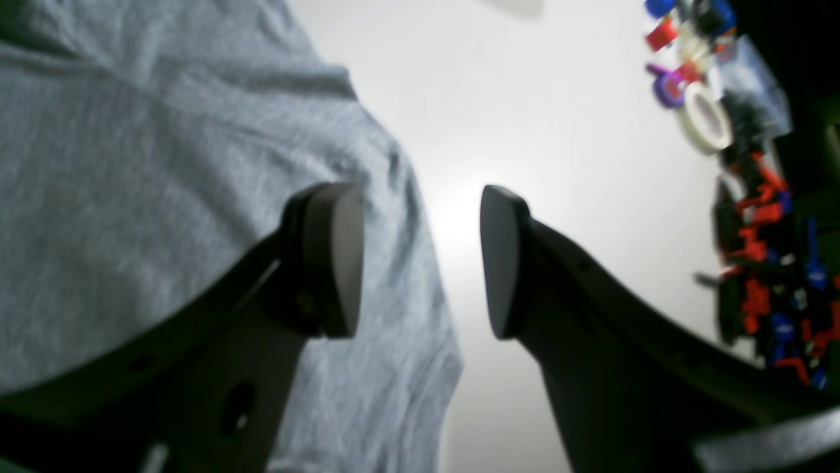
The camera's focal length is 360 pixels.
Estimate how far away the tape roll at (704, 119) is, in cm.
57.5
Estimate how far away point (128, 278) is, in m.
0.185
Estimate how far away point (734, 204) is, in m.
0.520
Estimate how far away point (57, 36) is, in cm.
19.2
